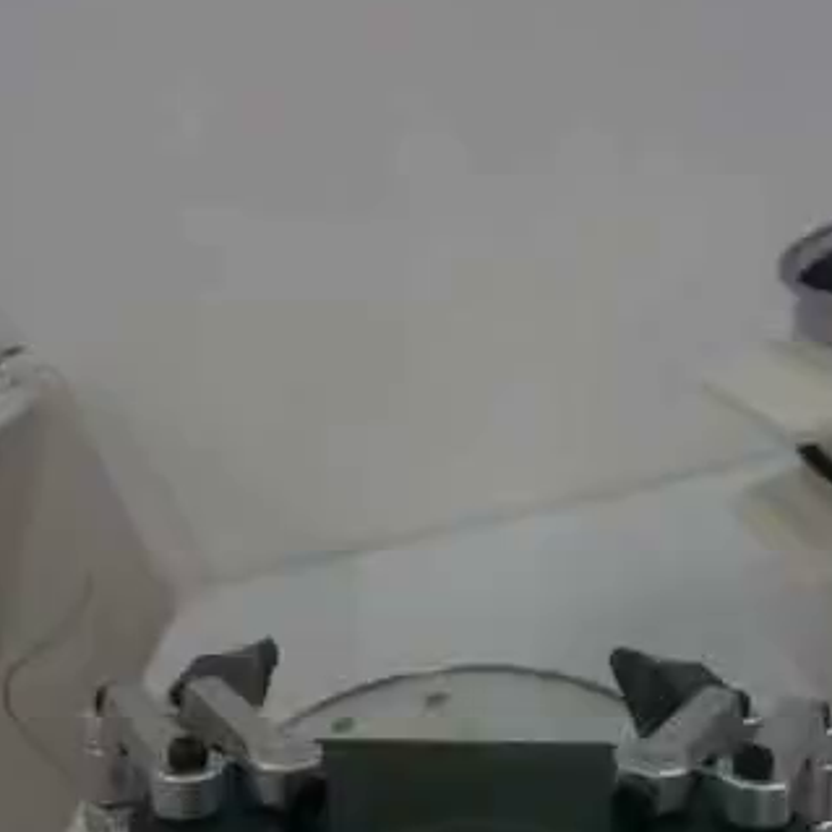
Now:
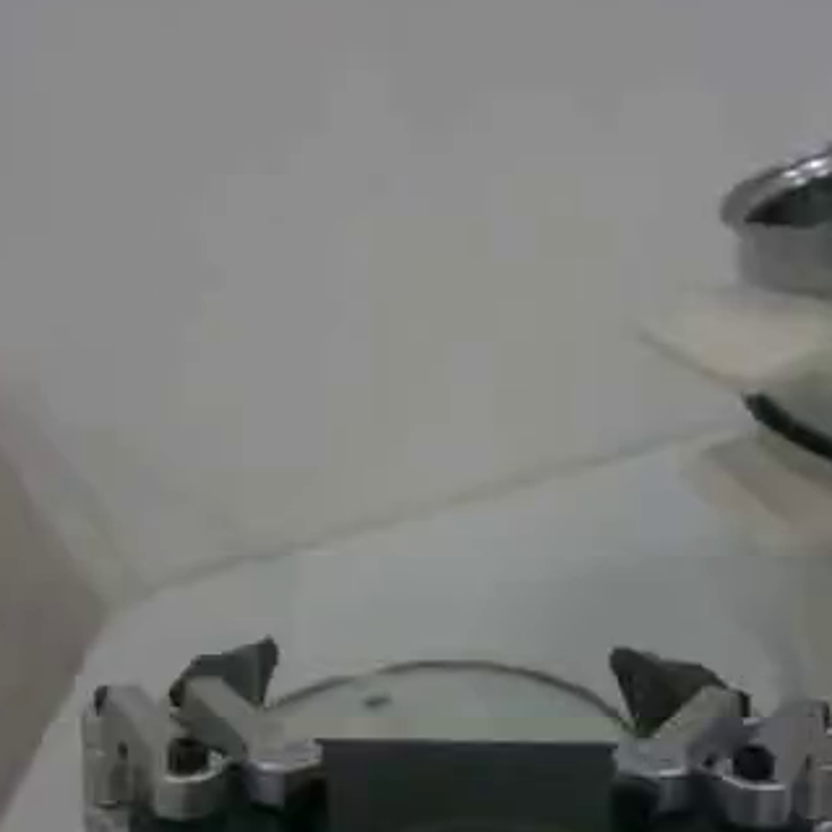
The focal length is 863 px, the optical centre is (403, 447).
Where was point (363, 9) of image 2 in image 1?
[447, 48]
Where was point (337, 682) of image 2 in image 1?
[397, 679]
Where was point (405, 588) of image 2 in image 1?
[462, 594]
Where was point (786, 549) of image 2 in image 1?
[825, 582]
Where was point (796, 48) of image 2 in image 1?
out of view
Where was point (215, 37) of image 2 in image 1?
[308, 72]
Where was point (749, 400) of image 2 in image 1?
[797, 448]
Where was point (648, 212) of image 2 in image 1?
[710, 246]
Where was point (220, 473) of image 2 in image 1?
[290, 476]
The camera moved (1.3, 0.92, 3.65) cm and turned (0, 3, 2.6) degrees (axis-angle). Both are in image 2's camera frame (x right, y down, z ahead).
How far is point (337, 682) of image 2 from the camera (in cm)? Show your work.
Same point in image 1: (397, 679)
Lens distortion: small
With the camera's turn undone = (397, 679) rotated by (0, -3, -2.6) degrees = (362, 680)
Disparity in x = 362 - 337 = 25 px
Pixels from centre = 362 - 403 = -41 px
Depth = (focal length * move right - pixels from centre * move ahead) / disparity = (863 * 1.3 - (-41) * 3.65) / 25 = (1121.9 - (-149.65)) / 25 = 1271.55 / 25 = 50.9 cm
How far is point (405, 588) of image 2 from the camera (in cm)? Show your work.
Same point in image 1: (462, 594)
Lens distortion: small
With the camera's turn undone = (462, 594) rotated by (0, -3, -2.6) degrees = (423, 592)
Disparity in x = 423 - 405 = 18 px
Pixels from centre = 423 - 403 = 20 px
Depth = (focal length * move right - pixels from centre * move ahead) / disparity = (863 * 1.3 - 20 * 3.65) / 18 = (1121.9 - 73) / 18 = 1048.9 / 18 = 58.3 cm
